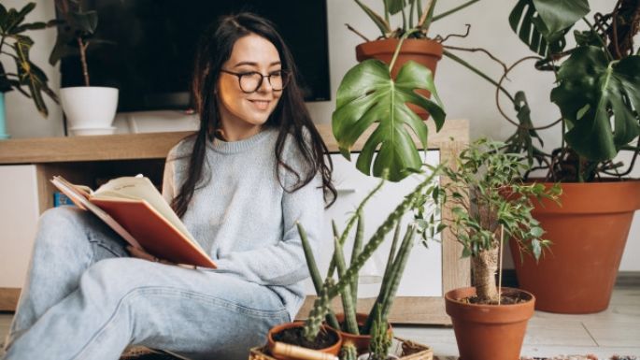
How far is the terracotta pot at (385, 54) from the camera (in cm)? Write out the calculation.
Endpoints: (355, 53), (442, 53)
True size ≈ 22.2 cm
Apparent size = 442 − 355 = 87 px
Focal length ≈ 510 px
Distance from the camera = focal length × true size / apparent size = 510 × 22.2 / 87 = 130.1 cm
